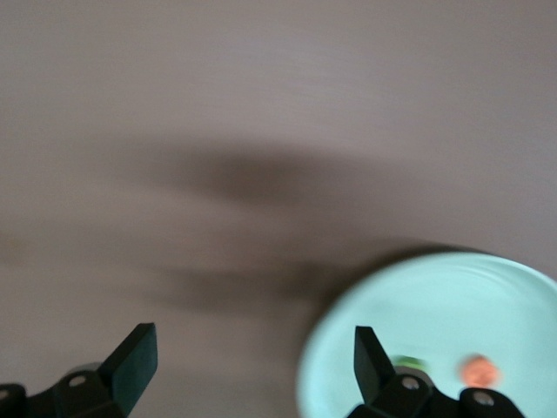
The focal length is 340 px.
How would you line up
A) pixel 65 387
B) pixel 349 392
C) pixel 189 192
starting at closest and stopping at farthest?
pixel 65 387 < pixel 189 192 < pixel 349 392

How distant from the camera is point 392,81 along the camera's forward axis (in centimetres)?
20.9

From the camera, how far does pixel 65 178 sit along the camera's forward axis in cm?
22.7

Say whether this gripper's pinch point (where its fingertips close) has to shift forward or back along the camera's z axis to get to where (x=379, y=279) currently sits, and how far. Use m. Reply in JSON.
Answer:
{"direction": "forward", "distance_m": 0.051}

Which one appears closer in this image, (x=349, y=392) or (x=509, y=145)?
(x=509, y=145)

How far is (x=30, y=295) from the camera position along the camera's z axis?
0.811 ft

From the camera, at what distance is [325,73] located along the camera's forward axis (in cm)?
20.9

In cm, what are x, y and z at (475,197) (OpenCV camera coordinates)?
(13.1, -0.9, 22.5)

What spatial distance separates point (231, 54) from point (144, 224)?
12.7 cm

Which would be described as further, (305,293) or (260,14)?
(305,293)

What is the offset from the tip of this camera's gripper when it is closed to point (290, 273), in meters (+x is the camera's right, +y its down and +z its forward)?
(0.018, -0.015, 0.076)

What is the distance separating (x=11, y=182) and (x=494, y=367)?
0.370 m

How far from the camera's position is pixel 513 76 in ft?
0.680

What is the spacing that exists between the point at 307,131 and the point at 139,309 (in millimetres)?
177

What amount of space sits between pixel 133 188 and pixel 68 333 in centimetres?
12.8

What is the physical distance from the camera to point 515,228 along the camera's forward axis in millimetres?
229

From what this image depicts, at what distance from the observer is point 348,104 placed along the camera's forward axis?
21.3 centimetres

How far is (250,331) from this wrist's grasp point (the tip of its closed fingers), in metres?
0.093

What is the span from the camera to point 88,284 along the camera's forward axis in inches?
9.62

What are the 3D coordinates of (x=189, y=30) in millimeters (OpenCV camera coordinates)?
(-56, -110, 204)

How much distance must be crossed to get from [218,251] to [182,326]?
67 millimetres

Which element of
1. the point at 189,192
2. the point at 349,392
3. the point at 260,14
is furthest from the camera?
the point at 349,392

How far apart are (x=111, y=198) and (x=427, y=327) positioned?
0.241m

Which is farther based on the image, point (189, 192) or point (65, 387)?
point (189, 192)

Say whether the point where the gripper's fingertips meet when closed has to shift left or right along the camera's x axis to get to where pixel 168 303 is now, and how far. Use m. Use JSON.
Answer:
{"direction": "left", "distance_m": 0.072}

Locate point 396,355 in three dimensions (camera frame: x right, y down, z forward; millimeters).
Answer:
(85, 107, 247)

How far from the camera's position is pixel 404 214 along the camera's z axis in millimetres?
228
